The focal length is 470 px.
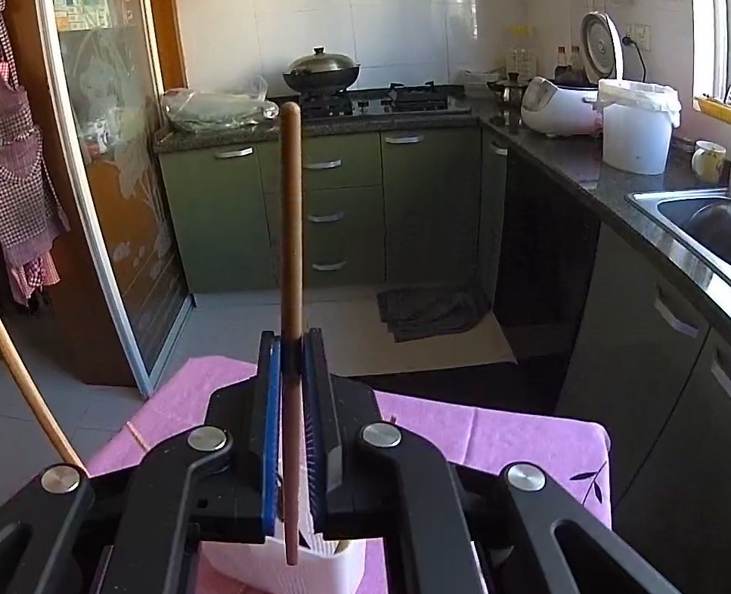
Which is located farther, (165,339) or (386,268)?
(386,268)

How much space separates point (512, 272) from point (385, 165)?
626mm

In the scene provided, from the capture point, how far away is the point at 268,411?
0.093 meters

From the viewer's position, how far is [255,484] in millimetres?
75

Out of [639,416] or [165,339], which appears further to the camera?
[165,339]

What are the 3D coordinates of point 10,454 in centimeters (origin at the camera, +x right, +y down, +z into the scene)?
(-121.5, 62.2, 123.8)

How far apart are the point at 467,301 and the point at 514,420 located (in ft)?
4.872

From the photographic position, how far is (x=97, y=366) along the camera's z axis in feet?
4.992

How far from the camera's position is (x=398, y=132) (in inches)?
65.66

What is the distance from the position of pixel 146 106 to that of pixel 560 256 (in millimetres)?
1575

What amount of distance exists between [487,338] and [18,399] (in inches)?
74.79

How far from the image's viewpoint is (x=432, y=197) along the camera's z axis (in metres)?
1.822

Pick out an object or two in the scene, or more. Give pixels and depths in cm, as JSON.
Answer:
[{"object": "holder", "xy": [295, 576], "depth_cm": 30.4}]

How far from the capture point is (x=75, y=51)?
1.045m

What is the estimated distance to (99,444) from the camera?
1.342 metres

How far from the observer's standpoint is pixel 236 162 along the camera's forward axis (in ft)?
5.505

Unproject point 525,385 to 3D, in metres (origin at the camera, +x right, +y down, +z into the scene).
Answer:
(0.548, 0.309, 1.511)

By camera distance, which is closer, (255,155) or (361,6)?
(255,155)
